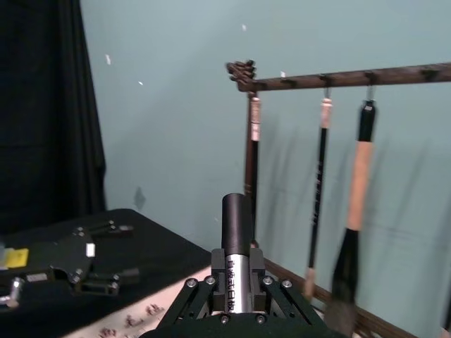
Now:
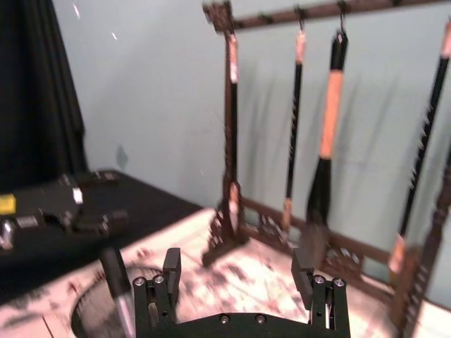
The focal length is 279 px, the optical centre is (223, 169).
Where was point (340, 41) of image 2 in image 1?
[368, 111]
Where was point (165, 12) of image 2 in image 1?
[190, 64]
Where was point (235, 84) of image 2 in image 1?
[257, 142]
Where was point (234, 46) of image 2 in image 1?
[256, 107]
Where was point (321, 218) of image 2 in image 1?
[349, 295]
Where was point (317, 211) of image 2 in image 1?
[344, 284]
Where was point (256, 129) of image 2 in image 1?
[276, 183]
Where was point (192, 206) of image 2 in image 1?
[207, 256]
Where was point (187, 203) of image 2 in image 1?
[203, 251]
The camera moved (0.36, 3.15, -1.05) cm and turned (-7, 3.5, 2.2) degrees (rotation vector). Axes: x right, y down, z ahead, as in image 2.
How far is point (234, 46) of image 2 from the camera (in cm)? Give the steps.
In image 1: (256, 107)
Lens distortion: small
Without the rotation = (256, 107) rotated by (7, -3.5, -2.2) degrees = (237, 70)
Shift in y = 70 - 46 = 24 px
Pixels from centre = 70 - 169 = -99 px
Depth = (focal length * move down - pixels from centre * move ahead) / shift = (279 * 3.15 - (-99) * (-1.05)) / 24 = (878.85 - 103.95) / 24 = 774.9 / 24 = 32.3 cm
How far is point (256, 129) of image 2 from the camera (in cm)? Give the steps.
In image 1: (276, 183)
Lens distortion: small
Without the rotation = (276, 183) rotated by (7, -3.5, -2.2) degrees = (258, 147)
Shift in y = 147 - 129 = 18 px
Pixels from centre = 147 - 169 = -22 px
Depth = (focal length * move down - pixels from centre * move ahead) / shift = (279 * 3.15 - (-22) * (-1.05)) / 18 = (878.85 - 23.1) / 18 = 855.75 / 18 = 47.5 cm
